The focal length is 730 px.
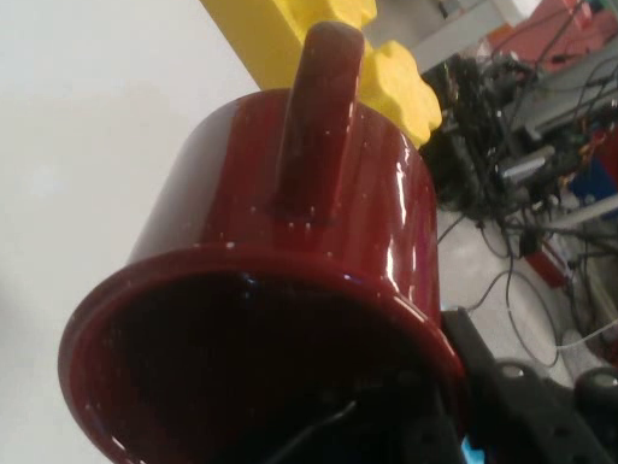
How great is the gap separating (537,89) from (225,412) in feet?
6.61

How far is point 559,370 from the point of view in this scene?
2.27 meters

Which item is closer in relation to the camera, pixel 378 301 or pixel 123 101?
pixel 378 301

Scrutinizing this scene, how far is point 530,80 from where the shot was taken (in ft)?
6.80

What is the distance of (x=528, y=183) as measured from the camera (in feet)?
6.90

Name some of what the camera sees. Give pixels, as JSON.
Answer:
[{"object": "red mug", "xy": [280, 304]}]

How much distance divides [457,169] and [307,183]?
184.9cm

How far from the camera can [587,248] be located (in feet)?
9.27

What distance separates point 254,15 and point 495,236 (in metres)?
1.63

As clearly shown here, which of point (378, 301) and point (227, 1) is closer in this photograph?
point (378, 301)

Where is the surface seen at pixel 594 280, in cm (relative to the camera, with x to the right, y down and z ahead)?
(108.3, 18.3, 279.2)

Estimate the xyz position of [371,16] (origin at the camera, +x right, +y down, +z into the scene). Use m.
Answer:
(0.074, -0.257, 0.870)

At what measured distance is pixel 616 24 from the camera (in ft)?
9.12

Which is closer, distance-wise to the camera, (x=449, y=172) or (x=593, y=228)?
(x=449, y=172)

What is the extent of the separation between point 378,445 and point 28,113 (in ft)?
1.00

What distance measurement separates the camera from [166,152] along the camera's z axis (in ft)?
1.45

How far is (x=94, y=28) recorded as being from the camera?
0.44 meters

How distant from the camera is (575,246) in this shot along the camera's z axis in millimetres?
2763
